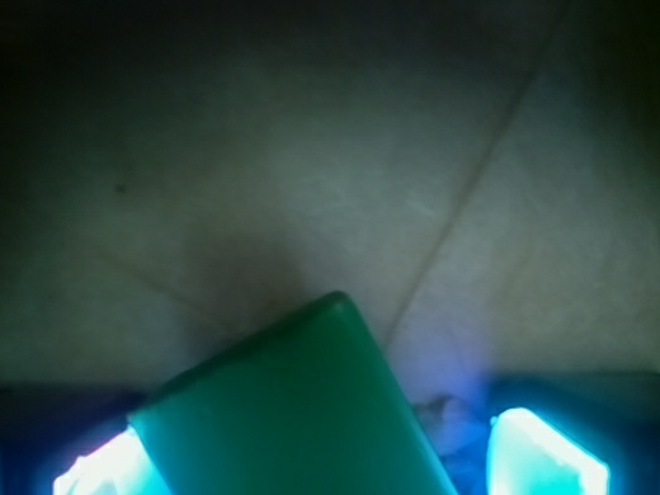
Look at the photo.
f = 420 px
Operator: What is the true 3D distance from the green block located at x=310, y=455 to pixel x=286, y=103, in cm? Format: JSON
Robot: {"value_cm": 5}
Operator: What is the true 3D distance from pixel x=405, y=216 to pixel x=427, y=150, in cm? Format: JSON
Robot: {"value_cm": 1}
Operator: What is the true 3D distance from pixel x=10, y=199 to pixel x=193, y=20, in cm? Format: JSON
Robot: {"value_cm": 5}
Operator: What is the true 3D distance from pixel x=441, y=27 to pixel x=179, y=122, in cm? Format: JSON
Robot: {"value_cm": 5}
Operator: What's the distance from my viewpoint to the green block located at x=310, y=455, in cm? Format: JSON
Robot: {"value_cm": 4}
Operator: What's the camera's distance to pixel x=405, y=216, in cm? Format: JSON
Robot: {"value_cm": 7}
